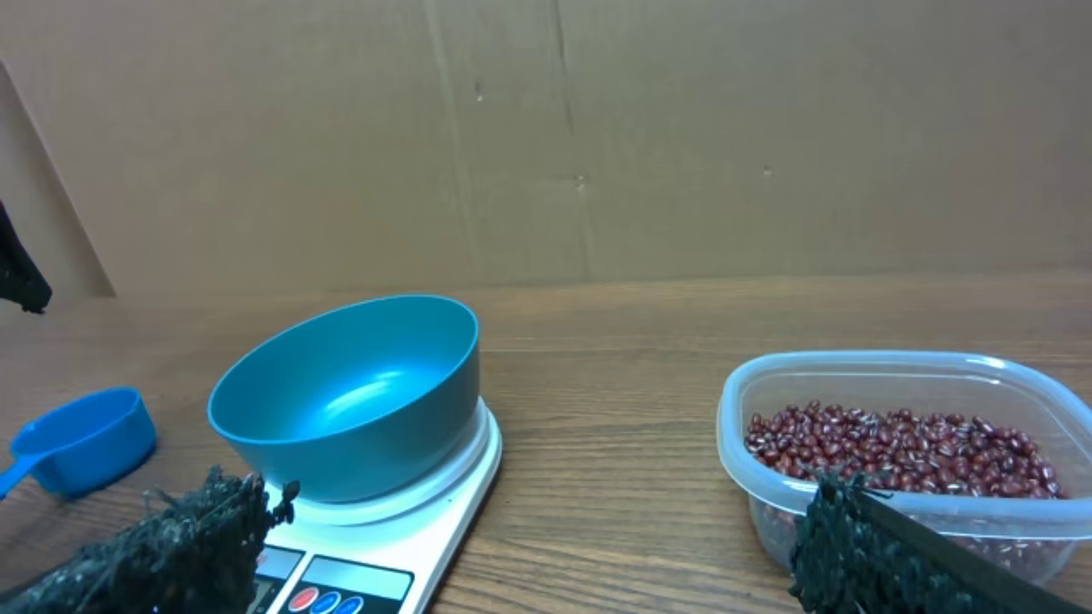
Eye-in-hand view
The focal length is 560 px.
Suppose I mirror this picture across its horizontal axis. Would the bowl at pixel 343,403 then appear on the left or right?
A. right
B. left
B
Which way should the bowl at pixel 343,403 slide to reach the nearer side edge of the photo, left or right?
A. right
B. left
B
